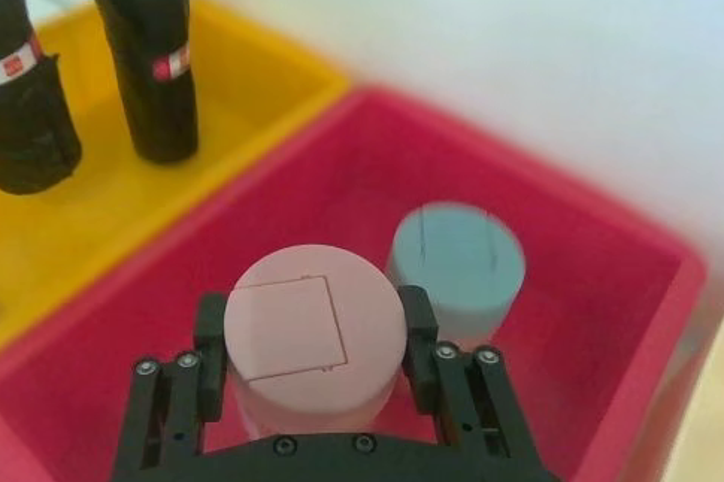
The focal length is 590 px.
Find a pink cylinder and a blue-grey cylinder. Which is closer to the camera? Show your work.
Pink cylinder: pixel (308, 324), depth ≈ 14.6 cm
Blue-grey cylinder: pixel (456, 258), depth ≈ 21.6 cm
Compare the depths: 14.6 < 21.6
Closer to the camera: pink cylinder
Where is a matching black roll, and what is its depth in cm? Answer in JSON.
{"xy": [127, 20], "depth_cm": 28.4}
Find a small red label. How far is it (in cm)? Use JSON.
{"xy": [11, 69], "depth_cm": 23.0}
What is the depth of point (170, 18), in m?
0.292
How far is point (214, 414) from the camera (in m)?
0.136
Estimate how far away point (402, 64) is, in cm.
31.5
